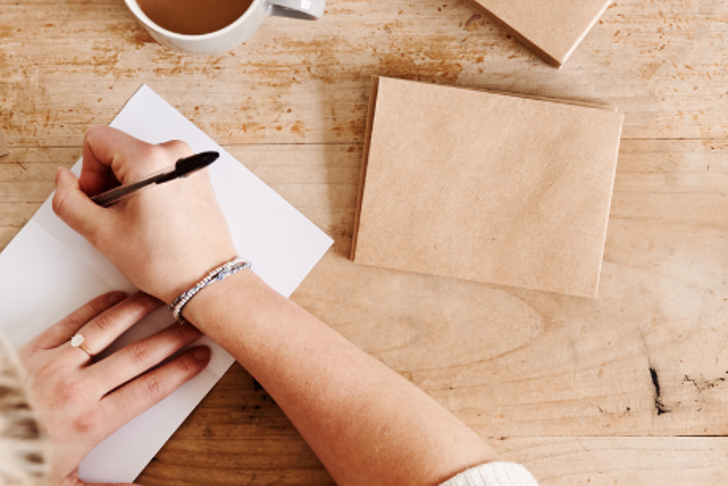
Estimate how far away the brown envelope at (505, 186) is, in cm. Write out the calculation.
Edges: (363, 168), (611, 204)
Actual size: about 18.8 cm
Size in pixels = sqrt((611 - 363)^2 + (204 - 168)^2) = 251 px
Focal length: about 1110 px
Distance = focal length * actual size / size in pixels = 1110 * 18.8 / 251 = 83.1 cm
